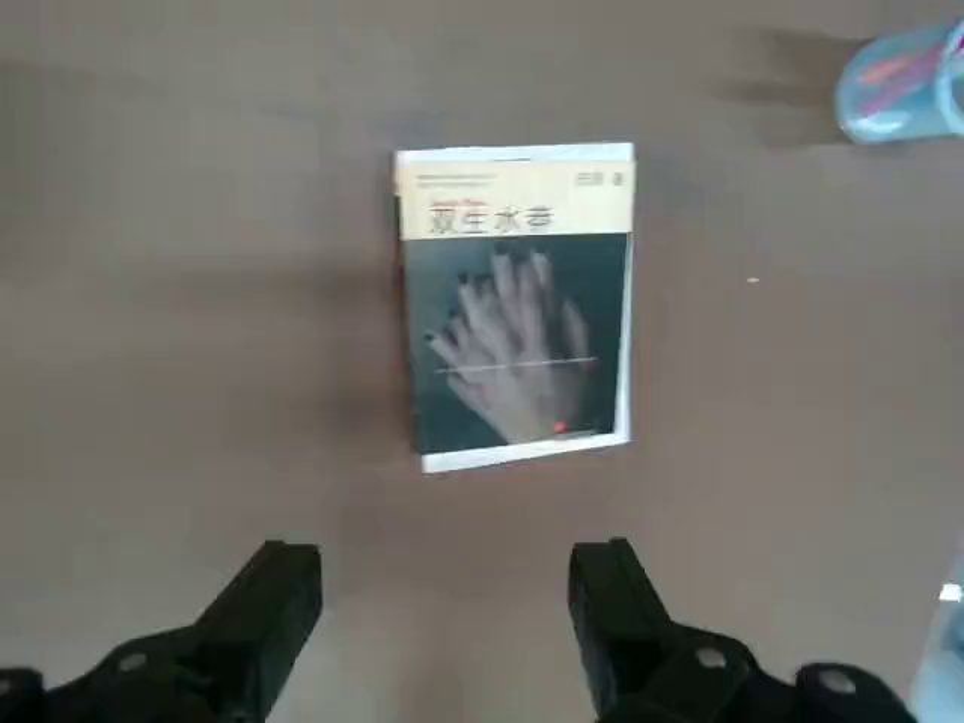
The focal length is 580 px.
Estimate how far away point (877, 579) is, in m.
0.69
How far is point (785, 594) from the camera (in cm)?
65.8
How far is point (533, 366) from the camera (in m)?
0.44
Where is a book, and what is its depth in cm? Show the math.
Pixel: (517, 234)
Edges: (512, 148), (533, 456)
Size in the image = sqrt((533 - 512)**2 + (456 - 148)**2) = 309 px
Real size ~ 23.5 cm
Distance = focal length * real size / size in the image = 580 * 23.5 / 309 = 44.1 cm
